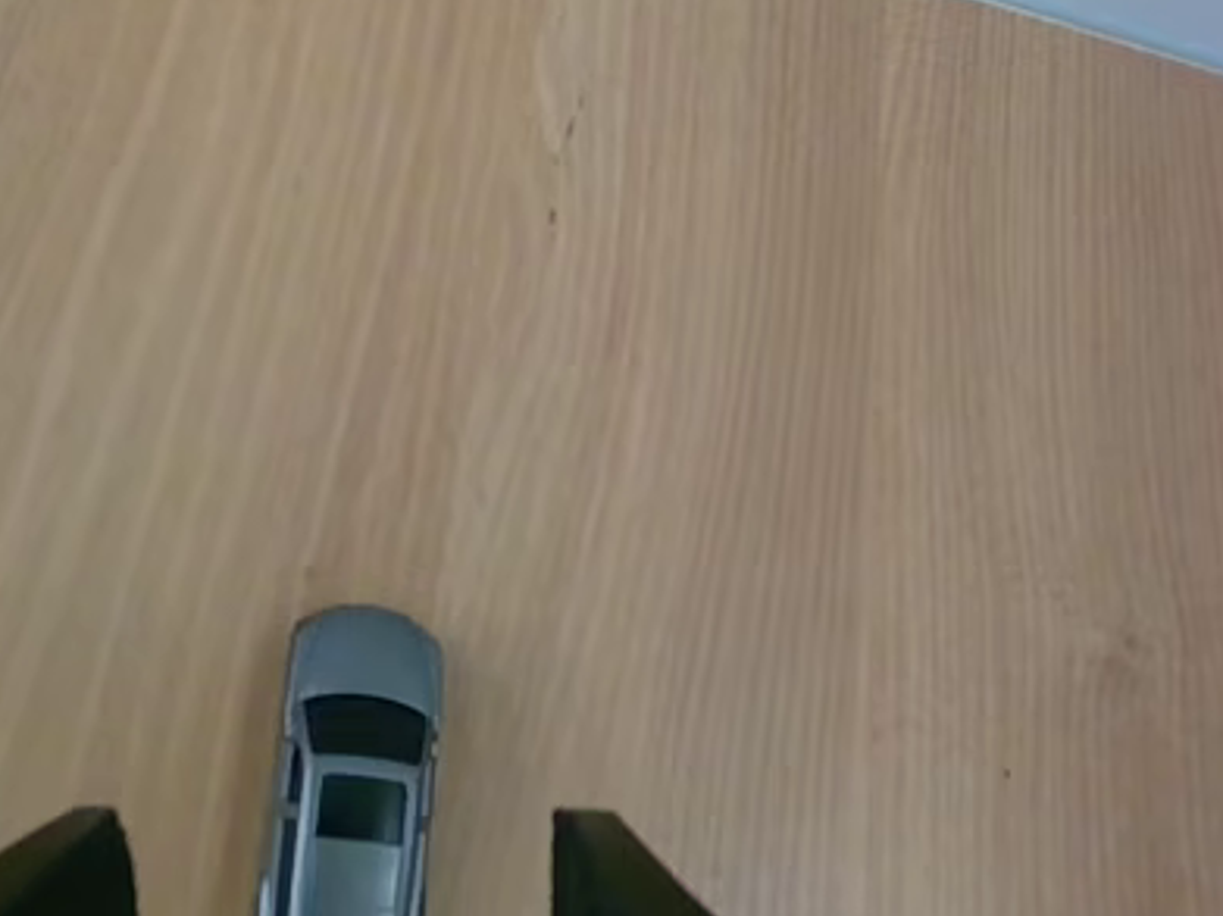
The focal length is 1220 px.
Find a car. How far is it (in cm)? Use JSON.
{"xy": [351, 808], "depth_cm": 18.8}
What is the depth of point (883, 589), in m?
0.24
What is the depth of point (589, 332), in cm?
25.1
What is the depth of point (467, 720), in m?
0.22
